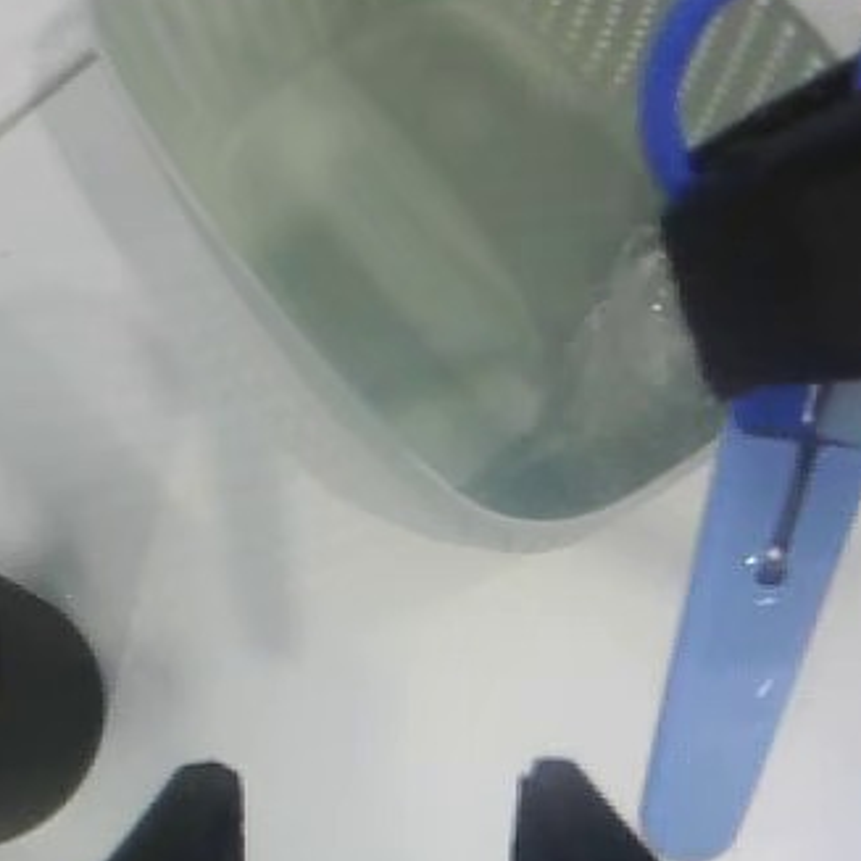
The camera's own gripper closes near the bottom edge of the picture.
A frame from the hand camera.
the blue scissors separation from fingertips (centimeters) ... 8
